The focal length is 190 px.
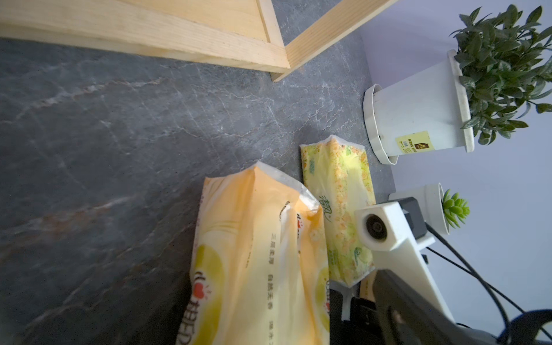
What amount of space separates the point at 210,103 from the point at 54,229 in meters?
0.103

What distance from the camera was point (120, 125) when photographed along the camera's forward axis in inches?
4.09

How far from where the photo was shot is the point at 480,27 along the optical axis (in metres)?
0.275

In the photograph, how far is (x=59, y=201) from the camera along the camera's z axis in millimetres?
85

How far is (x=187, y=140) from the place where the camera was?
0.419ft

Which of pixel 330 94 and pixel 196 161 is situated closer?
pixel 196 161

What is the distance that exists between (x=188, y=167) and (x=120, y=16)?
0.076 metres

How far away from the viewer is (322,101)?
0.267 m

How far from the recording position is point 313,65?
265mm

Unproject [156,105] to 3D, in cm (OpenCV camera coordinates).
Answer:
(-7.2, -3.8, 11.8)

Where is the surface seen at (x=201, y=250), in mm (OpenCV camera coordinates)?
(-36, 35, 96)

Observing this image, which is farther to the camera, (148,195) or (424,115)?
(424,115)

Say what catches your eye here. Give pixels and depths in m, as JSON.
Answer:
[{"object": "shelf", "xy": [208, 52], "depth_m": 0.121}, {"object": "yellow-green pack", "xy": [341, 194], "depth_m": 0.178}]

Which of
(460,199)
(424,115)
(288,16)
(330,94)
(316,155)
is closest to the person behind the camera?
(316,155)

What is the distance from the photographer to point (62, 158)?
0.088 meters

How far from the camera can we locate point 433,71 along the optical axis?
313 mm

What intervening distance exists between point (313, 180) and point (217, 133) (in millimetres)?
102
